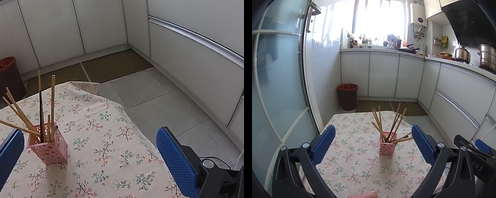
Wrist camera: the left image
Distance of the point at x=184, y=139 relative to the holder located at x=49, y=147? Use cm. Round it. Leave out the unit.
60

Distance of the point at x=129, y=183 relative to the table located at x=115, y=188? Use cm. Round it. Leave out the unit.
4

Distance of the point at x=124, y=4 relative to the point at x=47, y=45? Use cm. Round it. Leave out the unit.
70

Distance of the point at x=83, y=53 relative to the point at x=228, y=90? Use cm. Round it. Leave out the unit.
113

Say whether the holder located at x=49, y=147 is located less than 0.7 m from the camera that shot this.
yes

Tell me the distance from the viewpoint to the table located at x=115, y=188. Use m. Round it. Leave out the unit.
0.35

